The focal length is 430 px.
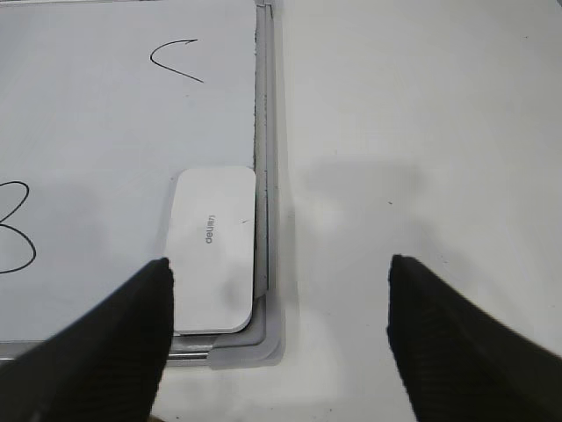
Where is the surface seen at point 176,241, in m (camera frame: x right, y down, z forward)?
(-0.074, 0.032, 0.299)

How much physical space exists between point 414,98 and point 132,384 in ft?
1.272

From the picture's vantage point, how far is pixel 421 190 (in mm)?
358

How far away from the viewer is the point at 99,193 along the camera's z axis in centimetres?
35.7

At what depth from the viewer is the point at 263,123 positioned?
39.6cm

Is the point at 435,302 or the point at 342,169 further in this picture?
the point at 342,169

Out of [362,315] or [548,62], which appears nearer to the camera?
[362,315]

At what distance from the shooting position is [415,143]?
386 millimetres

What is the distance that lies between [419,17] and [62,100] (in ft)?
1.282

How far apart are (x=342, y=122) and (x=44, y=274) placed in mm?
276

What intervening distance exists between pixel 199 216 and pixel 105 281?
0.272 ft

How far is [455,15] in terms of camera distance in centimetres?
49.1

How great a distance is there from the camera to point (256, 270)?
0.309m

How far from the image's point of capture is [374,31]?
480mm

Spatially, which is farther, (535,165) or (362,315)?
(535,165)

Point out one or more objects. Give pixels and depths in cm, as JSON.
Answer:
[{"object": "eraser", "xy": [214, 250], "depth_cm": 29.3}]

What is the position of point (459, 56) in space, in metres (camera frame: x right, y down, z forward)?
(0.183, -0.143, 0.451)

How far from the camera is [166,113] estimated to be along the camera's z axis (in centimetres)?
40.9
